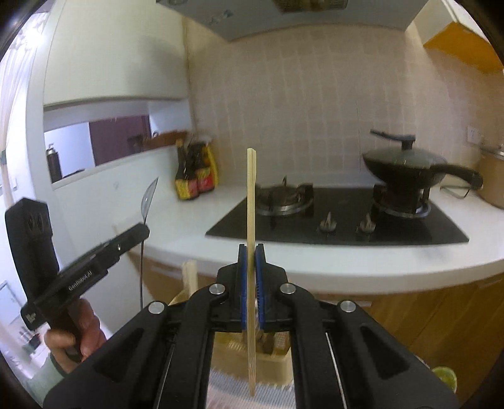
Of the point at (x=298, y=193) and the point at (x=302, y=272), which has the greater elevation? the point at (x=298, y=193)
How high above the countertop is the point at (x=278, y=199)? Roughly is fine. 3 cm
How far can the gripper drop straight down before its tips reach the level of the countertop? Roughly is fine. 16 cm
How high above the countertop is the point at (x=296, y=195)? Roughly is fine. 3 cm
